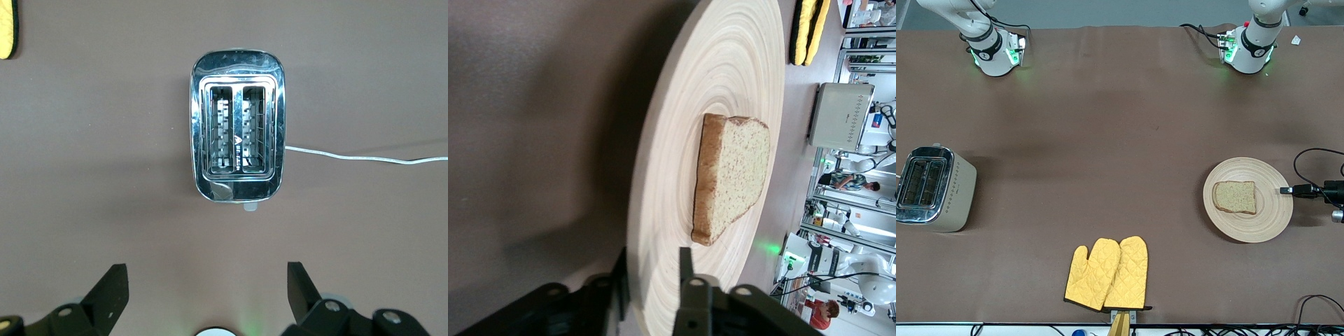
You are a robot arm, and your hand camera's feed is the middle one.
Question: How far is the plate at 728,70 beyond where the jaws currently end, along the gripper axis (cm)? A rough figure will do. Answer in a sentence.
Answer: Counting only the direction the gripper points, the plate at 728,70 is ahead of the jaw tips by 8 centimeters.

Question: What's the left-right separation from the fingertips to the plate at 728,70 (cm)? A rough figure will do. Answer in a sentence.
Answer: Measured sideways from the fingers, the position of the plate at 728,70 is 6 centimeters to the right.

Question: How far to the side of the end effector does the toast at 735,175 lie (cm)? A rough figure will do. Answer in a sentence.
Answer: Laterally, the toast at 735,175 lies away from the gripper tips by 7 centimeters to the right.

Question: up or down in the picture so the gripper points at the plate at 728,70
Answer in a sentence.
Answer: As shown by the wrist cam, the gripper reaches the plate at 728,70 in aim by moving up.

